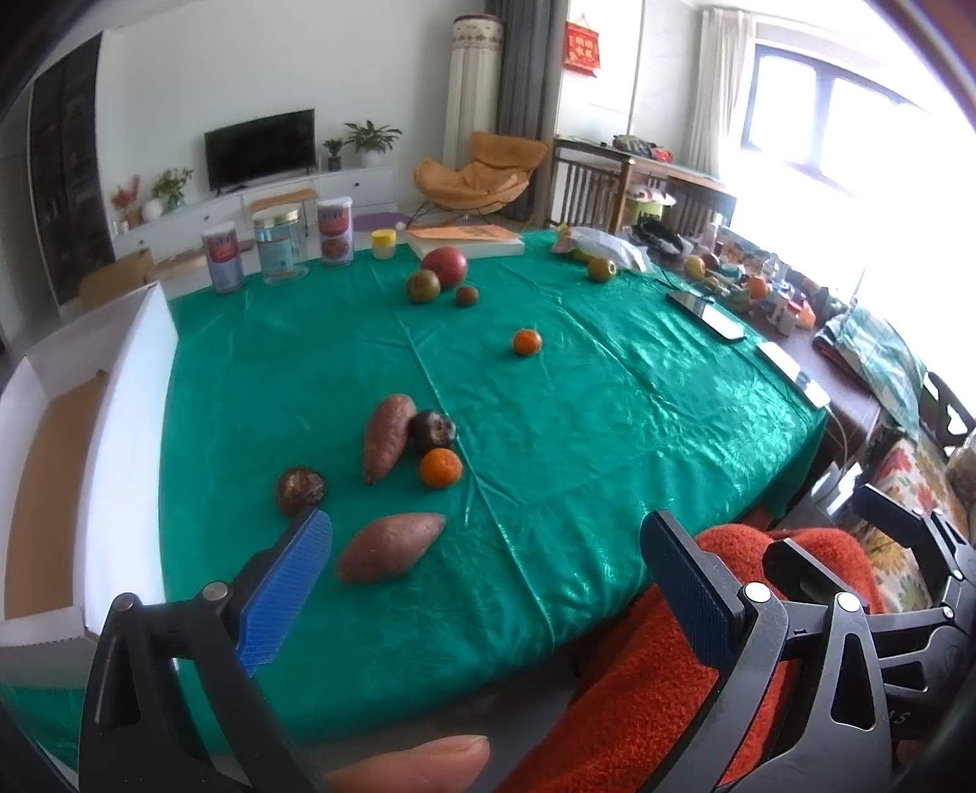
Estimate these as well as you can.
the red apple at pixel column 444, row 266 ↔ the brown round fruit at pixel column 301, row 490 distance: 37 centimeters
grip width for the dark fruit at pixel column 434, row 430: 4 centimeters
the yellow cup at pixel column 383, row 244/the brown round fruit at pixel column 301, row 490 farther from lens: the yellow cup
the green tablecloth at pixel column 610, row 415 depth (from camera): 37 centimeters
